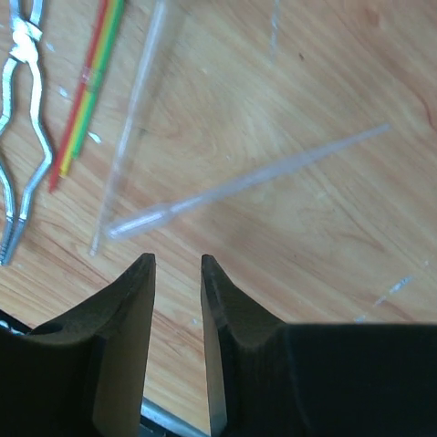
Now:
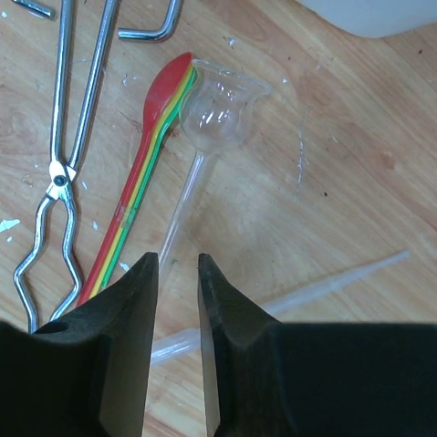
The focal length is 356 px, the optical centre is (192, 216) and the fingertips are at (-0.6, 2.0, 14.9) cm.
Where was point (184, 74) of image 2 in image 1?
out of view
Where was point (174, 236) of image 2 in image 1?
[140, 103]
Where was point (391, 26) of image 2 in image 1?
out of view
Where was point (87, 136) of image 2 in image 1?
out of view
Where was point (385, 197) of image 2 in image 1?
[367, 61]
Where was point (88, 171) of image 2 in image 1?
[51, 31]
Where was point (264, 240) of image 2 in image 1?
[235, 110]
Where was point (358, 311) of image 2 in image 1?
[333, 190]
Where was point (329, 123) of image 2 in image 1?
out of view
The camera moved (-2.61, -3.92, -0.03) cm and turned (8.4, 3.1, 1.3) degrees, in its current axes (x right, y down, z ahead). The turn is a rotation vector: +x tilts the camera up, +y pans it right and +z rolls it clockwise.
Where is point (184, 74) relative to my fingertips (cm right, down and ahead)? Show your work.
In image 1: out of view, so can't triangulate
Depth ≈ 15.5 cm
Right of the camera = (x - centre x) · depth / focal length = (184 - 192) · 15.5 / 356 = -0.3 cm
Down from the camera = (y - centre y) · depth / focal length = (74 - 216) · 15.5 / 356 = -6.2 cm
From the fingertips = (right, down, depth) - fingertips = (-0.3, -6.2, 15.5) - (-0.6, 2.0, 14.9) = (0.3, -8.2, 0.6) cm
Between the fingers? no
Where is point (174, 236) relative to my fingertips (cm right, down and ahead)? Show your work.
In image 1: (140, 103)
Lens distortion: small
Without the rotation = (140, 103) rotated by (-8.4, -3.1, -1.3) degrees = (120, 159)
Shift in y = 159 - 236 = -77 px
Pixels from centre = 159 - 216 = -57 px
Depth = (focal length · move down - pixels from centre · move ahead) / shift = (356 · (-3.92) - (-57) · (-0.03)) / (-77) = (-1395.52 - 1.71) / (-77) = -1397.23 / (-77) = 18.1 cm
Right of the camera = (x - centre x) · depth / focal length = (174 - 192) · 18.1 / 356 = -0.9 cm
Down from the camera = (y - centre y) · depth / focal length = (236 - 216) · 18.1 / 356 = 1.0 cm
From the fingertips = (right, down, depth) - fingertips = (-0.9, 1.0, 18.1) - (-0.6, 2.0, 14.9) = (-0.3, -1.0, 3.2) cm
Between the fingers? no
